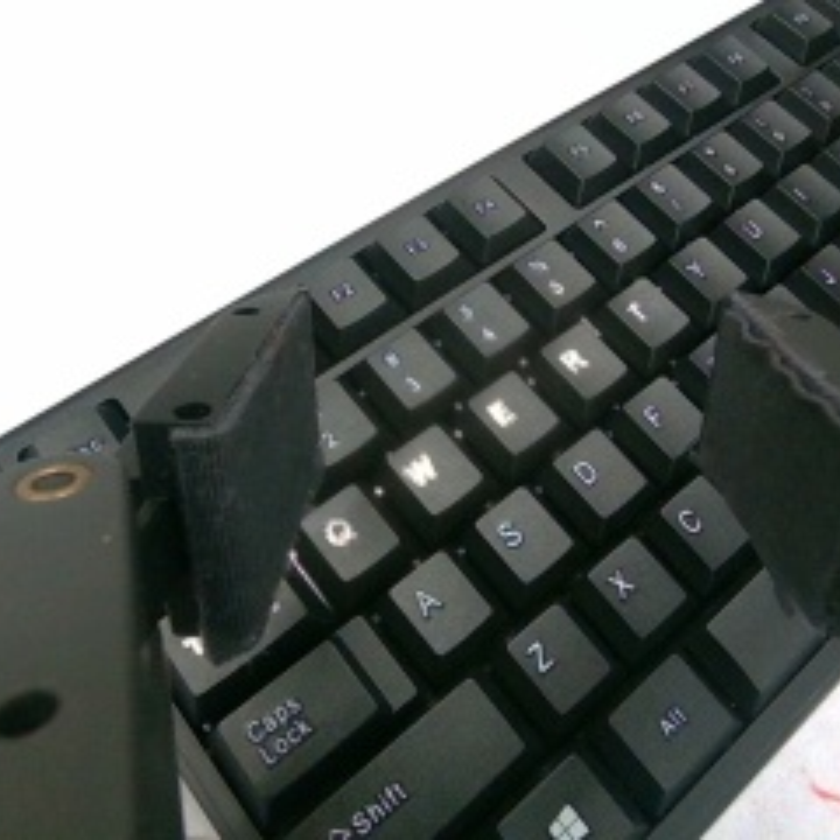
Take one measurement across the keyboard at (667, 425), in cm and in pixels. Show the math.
Physical size ≈ 13.1 cm
Edge pixels: (509, 148), (821, 695)
Size in pixels = √((821 − 509)² + (695 − 148)²) = 630 px
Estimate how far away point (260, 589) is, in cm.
8.8
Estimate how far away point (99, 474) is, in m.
0.08
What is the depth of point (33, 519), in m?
0.07
